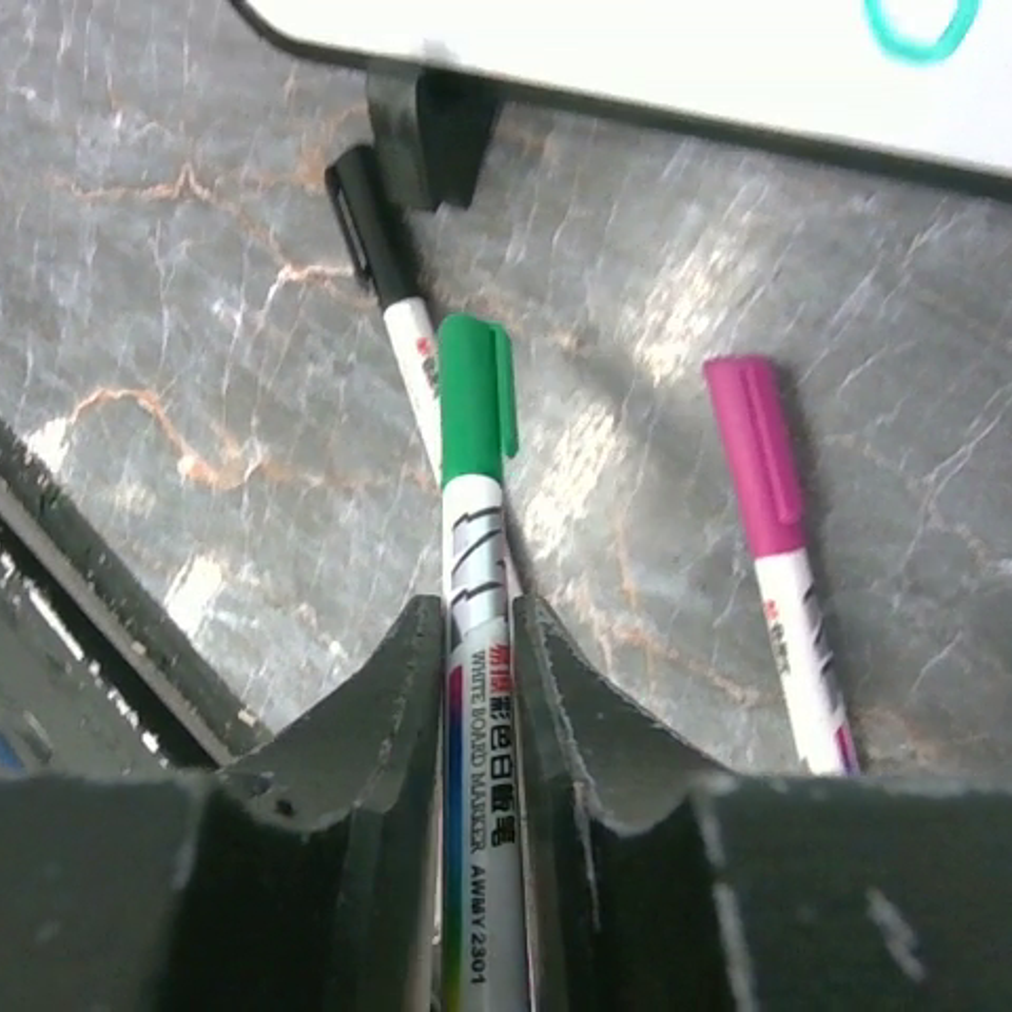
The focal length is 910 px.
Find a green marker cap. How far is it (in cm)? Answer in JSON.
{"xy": [477, 405], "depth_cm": 15.1}
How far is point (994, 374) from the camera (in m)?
0.17
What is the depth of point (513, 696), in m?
0.12
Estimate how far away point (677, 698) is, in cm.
20.1
